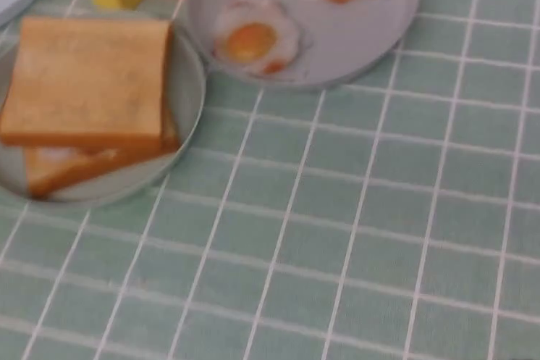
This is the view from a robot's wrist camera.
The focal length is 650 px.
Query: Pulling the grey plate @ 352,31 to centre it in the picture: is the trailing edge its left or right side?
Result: Right
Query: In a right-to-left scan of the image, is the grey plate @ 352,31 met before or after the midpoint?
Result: Before
